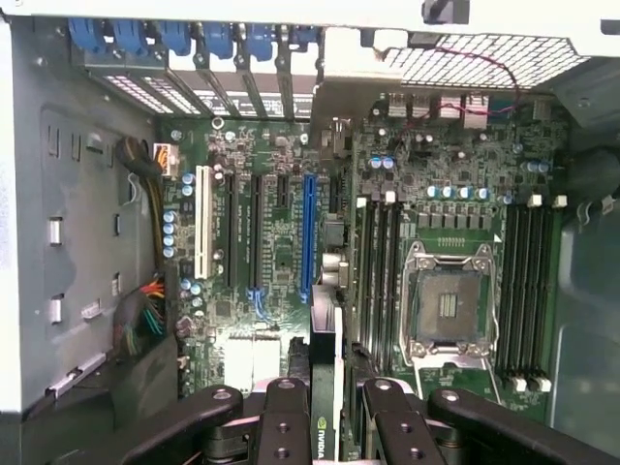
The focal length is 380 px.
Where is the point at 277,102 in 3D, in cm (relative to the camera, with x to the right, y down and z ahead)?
(-2.1, -8.8, 24.9)

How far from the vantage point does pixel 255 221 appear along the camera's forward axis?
300mm

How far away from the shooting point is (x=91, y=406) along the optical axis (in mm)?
184

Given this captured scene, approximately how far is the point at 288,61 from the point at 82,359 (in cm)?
19.3

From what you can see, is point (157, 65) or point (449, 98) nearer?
point (157, 65)

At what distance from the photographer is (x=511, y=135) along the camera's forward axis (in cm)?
30.2

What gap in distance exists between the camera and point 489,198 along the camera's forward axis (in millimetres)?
305

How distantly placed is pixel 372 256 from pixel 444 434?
21.4 centimetres

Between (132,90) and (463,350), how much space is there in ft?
1.002

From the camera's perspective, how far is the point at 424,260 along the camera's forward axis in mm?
302

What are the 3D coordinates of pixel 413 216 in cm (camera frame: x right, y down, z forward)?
(8.3, -1.6, 30.5)

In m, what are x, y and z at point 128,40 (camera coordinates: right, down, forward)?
(-0.084, -0.091, 0.175)

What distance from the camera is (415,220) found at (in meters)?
0.305

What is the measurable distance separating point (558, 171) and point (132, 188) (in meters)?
0.325

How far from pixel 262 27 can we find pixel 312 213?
148 mm

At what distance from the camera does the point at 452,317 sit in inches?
12.23

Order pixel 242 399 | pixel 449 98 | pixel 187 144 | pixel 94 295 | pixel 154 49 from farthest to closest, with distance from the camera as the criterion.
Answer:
pixel 187 144, pixel 449 98, pixel 94 295, pixel 154 49, pixel 242 399

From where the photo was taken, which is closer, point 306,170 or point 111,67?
point 111,67

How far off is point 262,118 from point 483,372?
0.899 ft

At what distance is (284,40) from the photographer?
0.184m

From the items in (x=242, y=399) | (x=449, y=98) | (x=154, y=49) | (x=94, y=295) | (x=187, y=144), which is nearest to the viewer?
(x=242, y=399)

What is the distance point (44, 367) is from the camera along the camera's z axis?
0.576 ft

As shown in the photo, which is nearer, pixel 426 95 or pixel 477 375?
pixel 426 95
